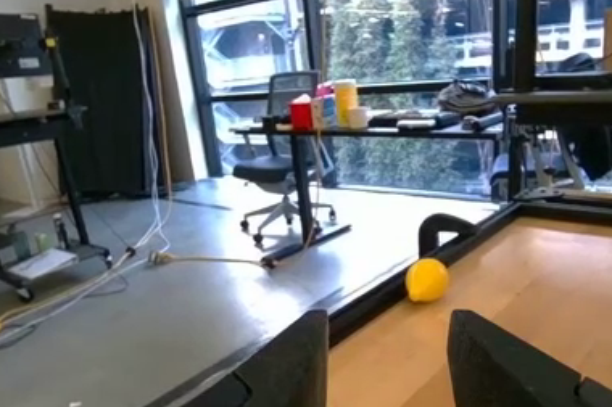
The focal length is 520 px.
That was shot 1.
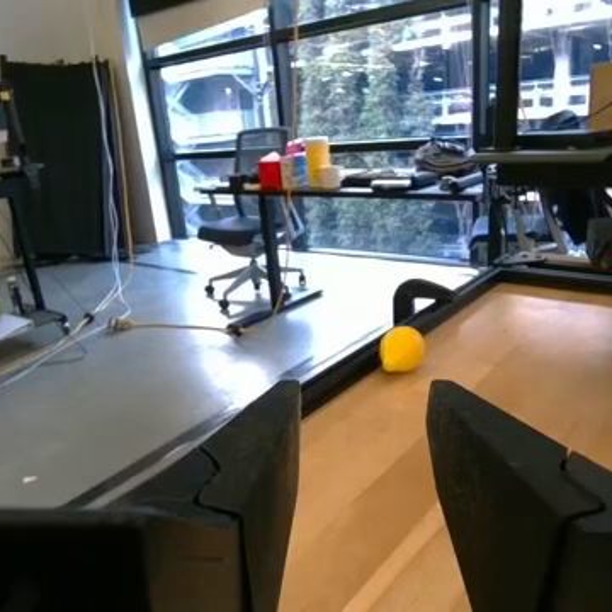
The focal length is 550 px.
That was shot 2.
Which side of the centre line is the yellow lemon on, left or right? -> right
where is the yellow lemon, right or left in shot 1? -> right
